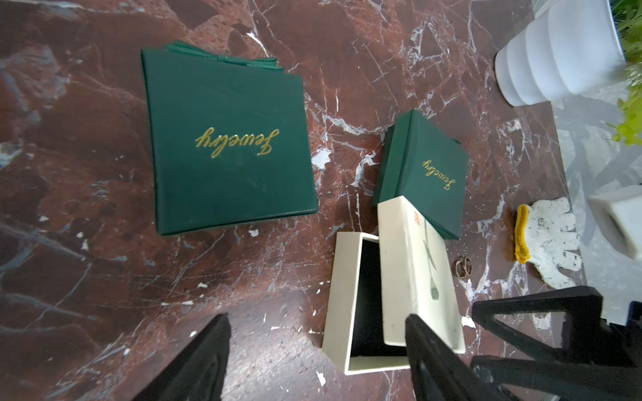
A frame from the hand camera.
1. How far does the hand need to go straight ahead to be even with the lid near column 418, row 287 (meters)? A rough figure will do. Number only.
0.04
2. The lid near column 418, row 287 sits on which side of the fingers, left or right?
right
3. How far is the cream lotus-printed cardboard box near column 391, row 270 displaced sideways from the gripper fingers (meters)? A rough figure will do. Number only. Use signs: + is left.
-0.05
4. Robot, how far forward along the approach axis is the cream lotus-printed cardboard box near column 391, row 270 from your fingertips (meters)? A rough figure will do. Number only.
0.05
